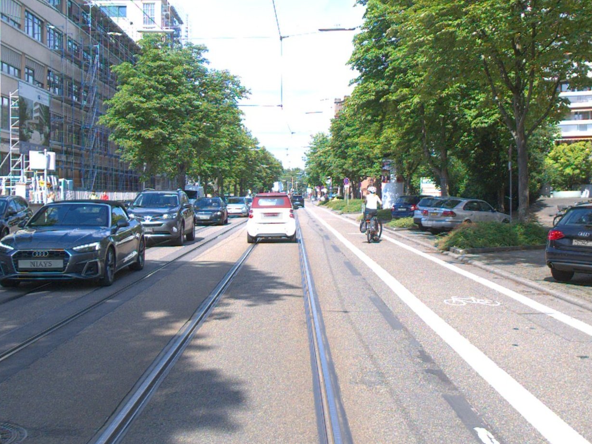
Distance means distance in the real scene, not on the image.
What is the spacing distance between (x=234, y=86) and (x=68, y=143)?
62.8 ft

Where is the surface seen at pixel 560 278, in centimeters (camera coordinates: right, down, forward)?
(493, 100, 1444)

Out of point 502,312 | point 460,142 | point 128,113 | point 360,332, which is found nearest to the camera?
point 360,332

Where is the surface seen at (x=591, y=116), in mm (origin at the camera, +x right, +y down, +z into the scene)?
(30223, -10293, 78649)

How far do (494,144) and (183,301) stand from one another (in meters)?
36.3

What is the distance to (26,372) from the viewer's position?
6.86 m

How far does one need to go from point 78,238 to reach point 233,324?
4.59 meters

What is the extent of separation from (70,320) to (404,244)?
1656 cm

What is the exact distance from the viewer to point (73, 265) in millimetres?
12444

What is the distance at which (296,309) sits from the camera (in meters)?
10.4

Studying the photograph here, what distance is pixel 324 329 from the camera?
901 centimetres

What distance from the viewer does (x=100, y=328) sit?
894 cm

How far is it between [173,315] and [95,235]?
374 cm

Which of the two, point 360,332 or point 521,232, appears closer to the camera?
point 360,332

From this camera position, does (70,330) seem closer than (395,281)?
Yes

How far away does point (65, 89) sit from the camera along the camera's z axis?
75448mm

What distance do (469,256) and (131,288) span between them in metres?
9.38

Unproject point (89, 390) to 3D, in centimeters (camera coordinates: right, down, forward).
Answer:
(-163, 126, 616)

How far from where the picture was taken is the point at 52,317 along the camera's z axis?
32.4 feet

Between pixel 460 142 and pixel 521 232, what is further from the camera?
pixel 460 142

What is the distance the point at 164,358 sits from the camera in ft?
24.2

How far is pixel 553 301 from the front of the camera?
38.1ft

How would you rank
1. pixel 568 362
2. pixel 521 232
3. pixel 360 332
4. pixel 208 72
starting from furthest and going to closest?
pixel 208 72 > pixel 521 232 > pixel 360 332 > pixel 568 362
